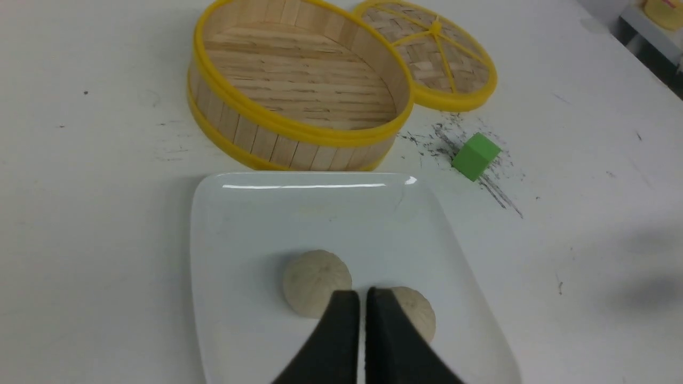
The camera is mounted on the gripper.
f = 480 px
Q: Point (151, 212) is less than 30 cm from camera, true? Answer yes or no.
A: No.
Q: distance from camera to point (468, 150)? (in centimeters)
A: 53.8 cm.
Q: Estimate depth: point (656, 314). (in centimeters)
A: 50.6 cm.
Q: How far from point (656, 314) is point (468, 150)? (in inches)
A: 10.2 in.
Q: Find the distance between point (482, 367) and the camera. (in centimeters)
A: 39.5 cm.
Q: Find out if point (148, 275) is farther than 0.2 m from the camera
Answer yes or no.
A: Yes.
